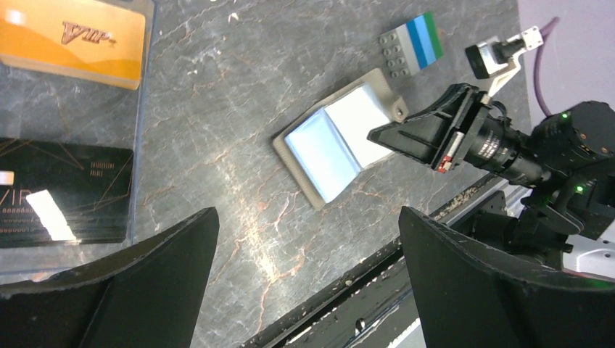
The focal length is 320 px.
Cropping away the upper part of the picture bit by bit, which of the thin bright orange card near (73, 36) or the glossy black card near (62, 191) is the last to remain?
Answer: The glossy black card.
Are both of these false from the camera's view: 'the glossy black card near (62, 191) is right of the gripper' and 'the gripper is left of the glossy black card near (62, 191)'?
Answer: Yes.
